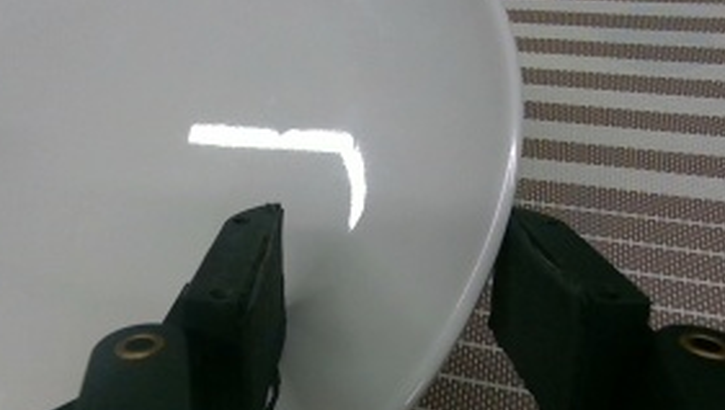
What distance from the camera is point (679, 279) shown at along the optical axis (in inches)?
7.94

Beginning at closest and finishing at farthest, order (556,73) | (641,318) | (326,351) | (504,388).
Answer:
(641,318) → (326,351) → (504,388) → (556,73)

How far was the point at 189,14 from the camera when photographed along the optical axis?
165 mm

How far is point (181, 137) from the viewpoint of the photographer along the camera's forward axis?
0.148 metres

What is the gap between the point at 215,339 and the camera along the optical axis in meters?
0.070

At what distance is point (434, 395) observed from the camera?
0.186 metres

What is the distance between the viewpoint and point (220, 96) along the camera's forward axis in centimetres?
15.1

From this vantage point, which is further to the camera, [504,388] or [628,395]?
[504,388]

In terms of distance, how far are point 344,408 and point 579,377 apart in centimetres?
3.3

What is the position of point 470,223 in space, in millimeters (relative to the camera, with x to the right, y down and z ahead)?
(18, 3, 93)

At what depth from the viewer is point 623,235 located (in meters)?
0.214

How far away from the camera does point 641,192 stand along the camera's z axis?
0.224 metres

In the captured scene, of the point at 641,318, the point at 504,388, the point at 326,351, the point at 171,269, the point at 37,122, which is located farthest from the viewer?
the point at 504,388

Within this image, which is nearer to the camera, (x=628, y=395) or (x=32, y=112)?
(x=628, y=395)

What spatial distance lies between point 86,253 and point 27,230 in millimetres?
20

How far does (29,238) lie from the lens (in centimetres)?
13.5

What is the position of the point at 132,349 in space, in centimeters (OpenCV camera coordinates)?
(-2.8, 1.8, 6.7)

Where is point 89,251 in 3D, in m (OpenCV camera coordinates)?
(-0.065, 0.011, 0.131)

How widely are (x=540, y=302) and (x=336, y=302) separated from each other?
0.112 feet

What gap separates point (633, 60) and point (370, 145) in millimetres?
202

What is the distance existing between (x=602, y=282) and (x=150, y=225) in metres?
0.101

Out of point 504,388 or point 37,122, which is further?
point 504,388
